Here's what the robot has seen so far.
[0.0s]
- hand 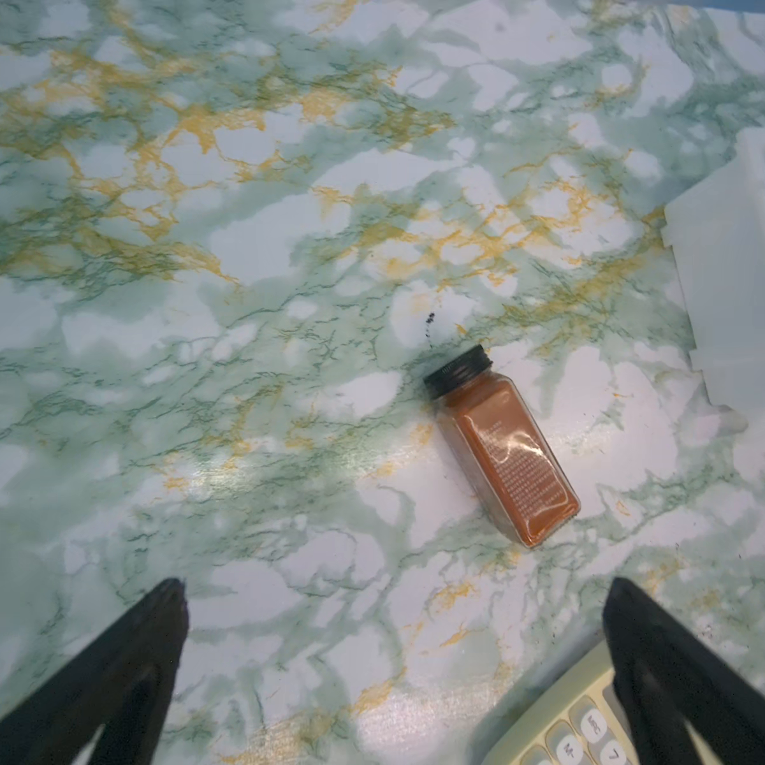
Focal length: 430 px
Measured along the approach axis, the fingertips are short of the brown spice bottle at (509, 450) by 12.9 centimetres.
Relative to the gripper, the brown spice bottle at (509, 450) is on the right.
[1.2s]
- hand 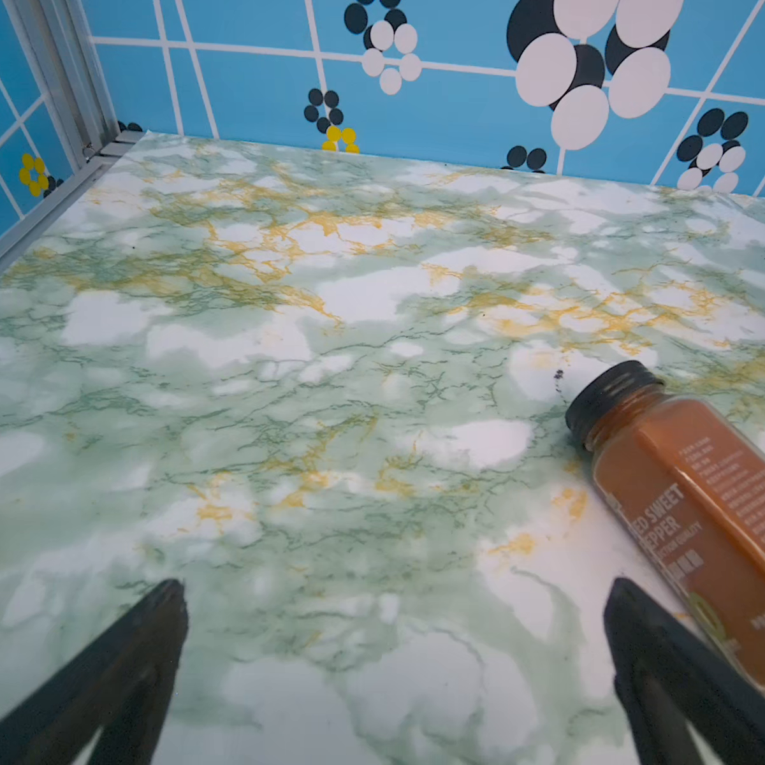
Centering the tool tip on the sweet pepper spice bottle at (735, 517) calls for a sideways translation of 11.4 centimetres to the right.
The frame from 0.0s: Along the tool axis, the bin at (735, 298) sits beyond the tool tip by 20.2 centimetres.
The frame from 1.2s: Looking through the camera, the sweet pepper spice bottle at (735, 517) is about 14.0 centimetres away.
